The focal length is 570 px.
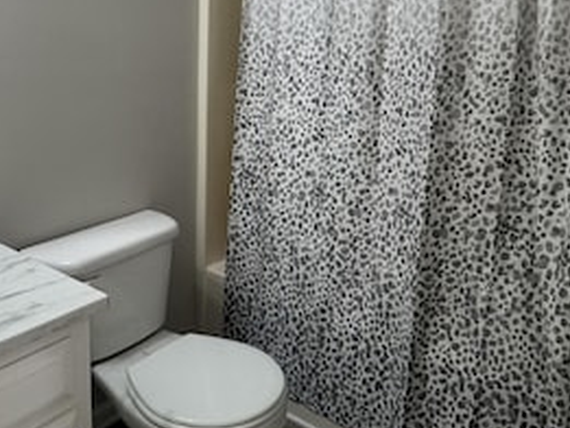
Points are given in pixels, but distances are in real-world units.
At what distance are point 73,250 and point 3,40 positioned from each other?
0.58m

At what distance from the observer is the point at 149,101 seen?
71.1 inches

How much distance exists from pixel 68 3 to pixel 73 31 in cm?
8

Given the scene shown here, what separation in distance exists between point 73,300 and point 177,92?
930 millimetres

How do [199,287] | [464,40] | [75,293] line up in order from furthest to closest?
[199,287] > [464,40] > [75,293]

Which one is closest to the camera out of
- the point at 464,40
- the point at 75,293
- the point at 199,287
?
the point at 75,293

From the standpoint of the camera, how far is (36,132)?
1.55m

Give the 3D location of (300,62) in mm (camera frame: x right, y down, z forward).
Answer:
(48, -485, 1720)

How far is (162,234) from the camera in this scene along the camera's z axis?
175cm

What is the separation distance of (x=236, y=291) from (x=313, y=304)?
12.4 inches

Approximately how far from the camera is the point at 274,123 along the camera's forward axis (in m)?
1.84

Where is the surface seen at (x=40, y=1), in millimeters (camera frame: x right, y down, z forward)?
(-655, -576, 1453)

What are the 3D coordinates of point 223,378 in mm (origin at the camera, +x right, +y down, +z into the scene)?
(-156, 403, 1571)

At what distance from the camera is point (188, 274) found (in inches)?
85.4

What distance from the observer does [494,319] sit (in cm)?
155

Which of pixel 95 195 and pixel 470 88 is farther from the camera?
pixel 95 195

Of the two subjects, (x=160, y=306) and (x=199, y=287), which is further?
(x=199, y=287)

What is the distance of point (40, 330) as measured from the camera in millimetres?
1085

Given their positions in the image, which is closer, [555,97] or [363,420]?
[555,97]

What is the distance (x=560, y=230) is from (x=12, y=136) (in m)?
1.41

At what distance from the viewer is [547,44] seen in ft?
4.26

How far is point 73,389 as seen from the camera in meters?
1.23

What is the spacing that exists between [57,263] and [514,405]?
1227 mm
